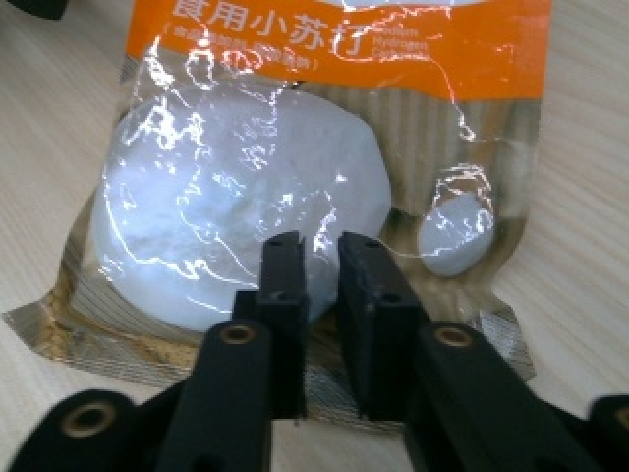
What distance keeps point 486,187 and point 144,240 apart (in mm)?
103

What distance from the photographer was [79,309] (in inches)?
4.72

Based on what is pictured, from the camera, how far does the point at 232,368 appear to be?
6.1 cm

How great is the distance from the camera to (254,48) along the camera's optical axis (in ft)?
0.486

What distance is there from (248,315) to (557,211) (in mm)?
126

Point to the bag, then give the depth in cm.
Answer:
(254, 185), 12.7 cm

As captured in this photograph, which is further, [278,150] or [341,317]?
[278,150]

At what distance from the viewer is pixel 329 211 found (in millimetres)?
126

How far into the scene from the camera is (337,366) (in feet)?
0.324

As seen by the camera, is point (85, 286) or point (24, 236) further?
point (24, 236)

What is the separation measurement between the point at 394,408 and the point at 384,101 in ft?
0.330

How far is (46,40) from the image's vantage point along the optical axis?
19.5 cm

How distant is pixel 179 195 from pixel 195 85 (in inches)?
1.65

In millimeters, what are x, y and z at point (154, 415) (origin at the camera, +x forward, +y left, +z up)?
(60, 23, -26)

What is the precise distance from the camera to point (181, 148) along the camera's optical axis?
0.130 m

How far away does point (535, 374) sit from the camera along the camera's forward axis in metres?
0.131

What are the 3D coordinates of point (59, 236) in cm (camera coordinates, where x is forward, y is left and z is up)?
(14.9, 9.4, 0.0)

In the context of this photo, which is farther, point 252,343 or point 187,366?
point 187,366
